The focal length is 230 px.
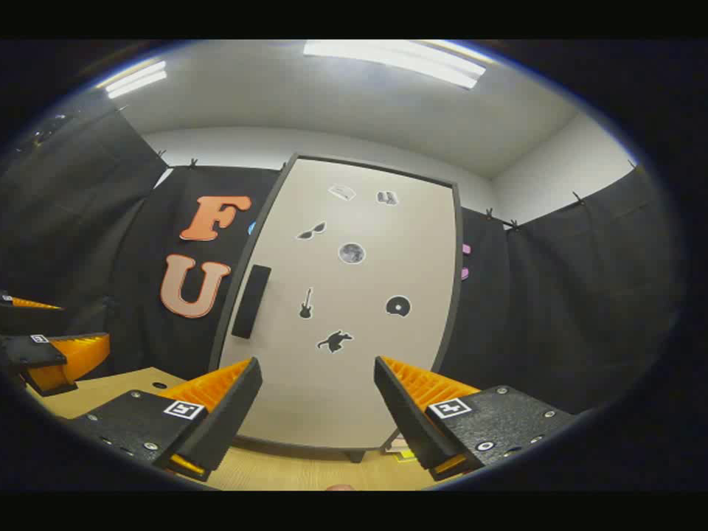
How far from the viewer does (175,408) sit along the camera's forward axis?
4.6cm

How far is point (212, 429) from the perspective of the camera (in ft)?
0.150

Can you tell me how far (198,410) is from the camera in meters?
0.051

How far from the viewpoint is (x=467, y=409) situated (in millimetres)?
60

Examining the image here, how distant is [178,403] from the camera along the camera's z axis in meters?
0.051

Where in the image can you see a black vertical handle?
(251, 301)
